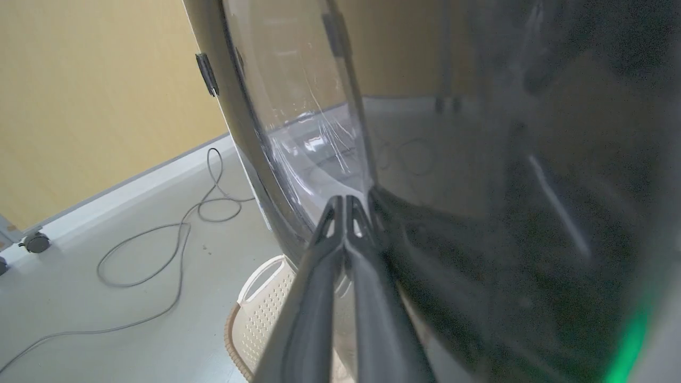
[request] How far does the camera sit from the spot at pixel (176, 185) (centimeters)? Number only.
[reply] 100.7
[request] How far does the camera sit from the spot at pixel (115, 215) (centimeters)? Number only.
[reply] 90.9
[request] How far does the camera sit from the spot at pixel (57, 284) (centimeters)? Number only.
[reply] 69.9
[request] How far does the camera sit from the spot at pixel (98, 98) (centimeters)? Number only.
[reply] 76.3
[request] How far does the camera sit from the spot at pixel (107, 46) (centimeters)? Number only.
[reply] 73.1
